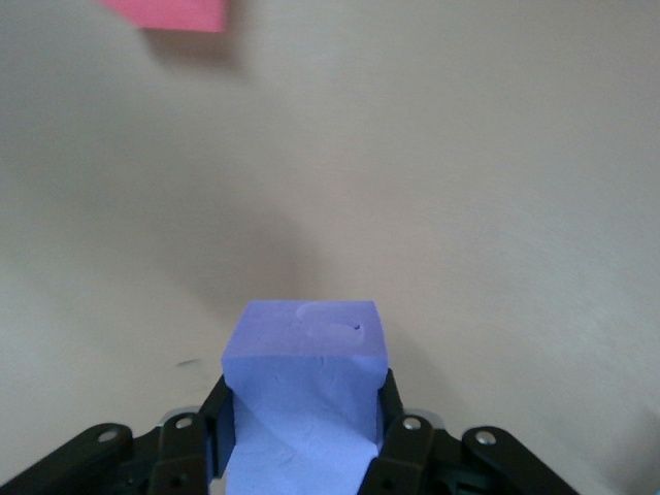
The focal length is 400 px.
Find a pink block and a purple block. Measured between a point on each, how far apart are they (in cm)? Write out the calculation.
Pink block: at (189, 21), depth ≈ 23.8 cm
Purple block: at (305, 361), depth ≈ 13.3 cm
Offset in the image plane ≈ 19.1 cm
Depth offset = 23.8 - 13.3 = 10.5 cm
Straight-line distance = sqrt(offset in the image plane^2 + depth offset^2) = sqrt(19.1^2 + 10.5^2) = 21.8 cm
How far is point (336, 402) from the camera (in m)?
0.136
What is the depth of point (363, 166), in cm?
25.7
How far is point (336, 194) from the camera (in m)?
0.262
